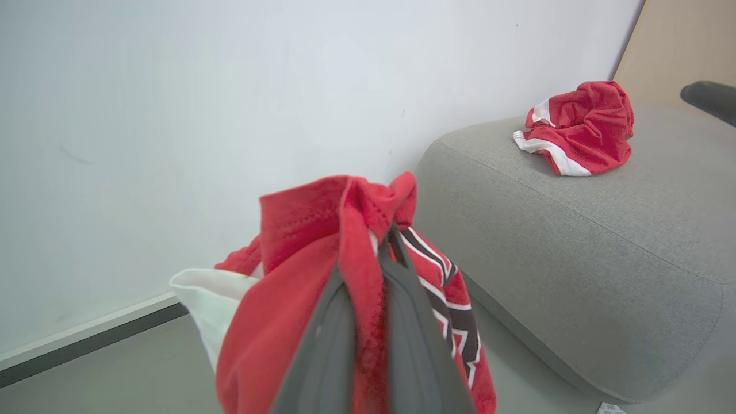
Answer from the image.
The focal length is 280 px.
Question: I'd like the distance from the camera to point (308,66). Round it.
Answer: 48 cm

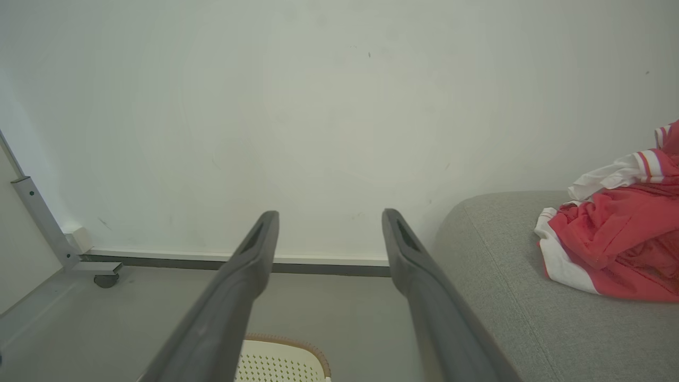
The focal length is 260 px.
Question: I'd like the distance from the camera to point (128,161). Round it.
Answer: 69 cm

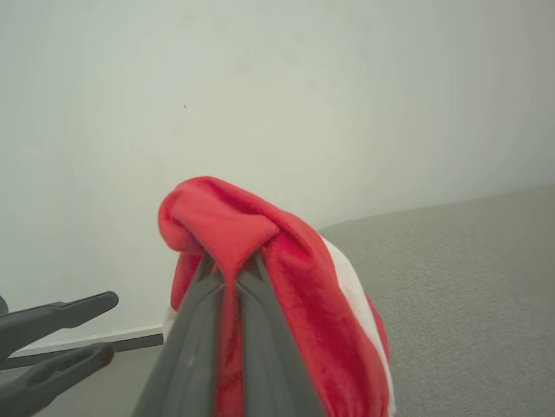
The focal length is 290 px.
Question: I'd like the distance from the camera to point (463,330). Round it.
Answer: 27 cm

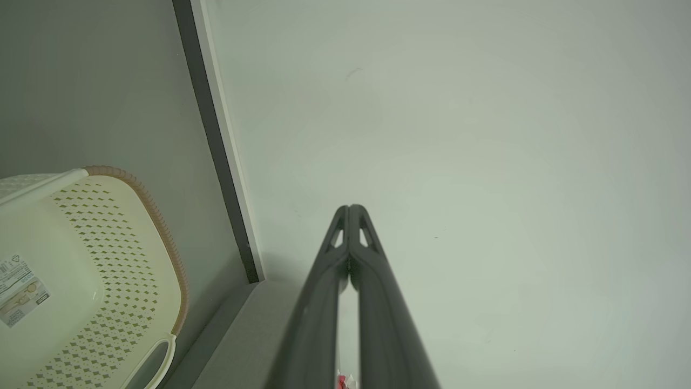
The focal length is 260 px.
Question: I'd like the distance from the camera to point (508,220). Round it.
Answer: 40 cm

